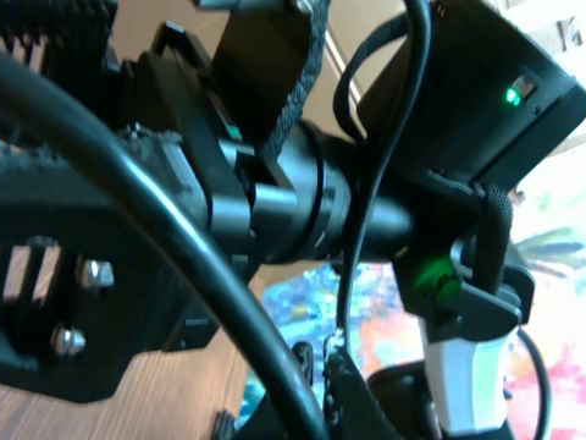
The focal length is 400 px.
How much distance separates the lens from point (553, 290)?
104.7 cm

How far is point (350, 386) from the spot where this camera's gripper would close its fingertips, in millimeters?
27

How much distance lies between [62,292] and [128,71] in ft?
0.273

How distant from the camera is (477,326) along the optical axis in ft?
0.623

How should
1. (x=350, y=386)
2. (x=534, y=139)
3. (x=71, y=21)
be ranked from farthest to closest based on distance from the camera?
(x=534, y=139)
(x=71, y=21)
(x=350, y=386)

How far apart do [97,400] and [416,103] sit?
0.136 metres

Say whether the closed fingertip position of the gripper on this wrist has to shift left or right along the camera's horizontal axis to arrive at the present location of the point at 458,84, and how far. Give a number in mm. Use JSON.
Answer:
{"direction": "right", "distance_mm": 52}

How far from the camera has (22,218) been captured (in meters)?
0.069

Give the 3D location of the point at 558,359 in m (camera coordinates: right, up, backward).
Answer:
(0.847, -0.446, -1.192)

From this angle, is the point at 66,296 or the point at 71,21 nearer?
the point at 66,296

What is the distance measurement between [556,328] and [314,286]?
0.741 meters

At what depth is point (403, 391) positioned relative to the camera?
0.375m

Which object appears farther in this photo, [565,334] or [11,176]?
[565,334]

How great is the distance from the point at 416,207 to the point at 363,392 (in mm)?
130

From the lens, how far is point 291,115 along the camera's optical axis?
0.375 feet

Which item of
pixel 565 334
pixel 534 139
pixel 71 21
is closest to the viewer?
pixel 71 21

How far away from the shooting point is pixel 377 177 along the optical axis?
154mm

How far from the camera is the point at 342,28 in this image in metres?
0.741

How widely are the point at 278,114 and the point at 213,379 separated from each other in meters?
0.717

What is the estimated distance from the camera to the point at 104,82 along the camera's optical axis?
0.480 ft

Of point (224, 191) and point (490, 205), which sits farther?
point (490, 205)

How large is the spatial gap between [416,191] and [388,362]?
118.4 cm

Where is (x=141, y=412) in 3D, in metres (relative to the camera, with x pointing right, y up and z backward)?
(-0.216, -0.275, -0.581)

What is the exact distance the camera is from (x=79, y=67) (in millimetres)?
141

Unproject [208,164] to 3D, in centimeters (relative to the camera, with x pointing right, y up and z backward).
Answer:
(-1.9, 1.2, -9.0)

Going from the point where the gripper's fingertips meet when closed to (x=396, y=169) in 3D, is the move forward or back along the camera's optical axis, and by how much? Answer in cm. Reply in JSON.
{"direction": "forward", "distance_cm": 6.1}

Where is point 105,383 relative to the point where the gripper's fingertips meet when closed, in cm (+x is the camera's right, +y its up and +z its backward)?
(-5.1, -0.5, -0.2)
